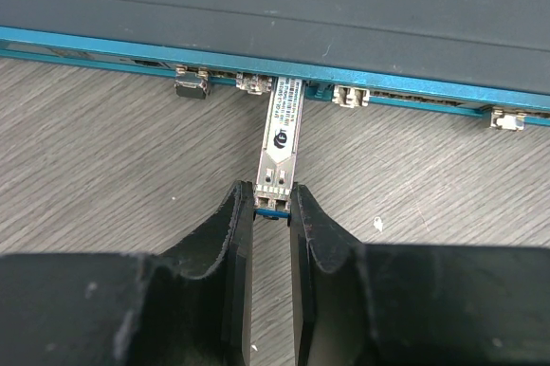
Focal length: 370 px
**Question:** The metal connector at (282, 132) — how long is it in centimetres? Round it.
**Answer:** 5

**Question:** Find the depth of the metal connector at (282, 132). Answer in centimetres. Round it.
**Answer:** 14

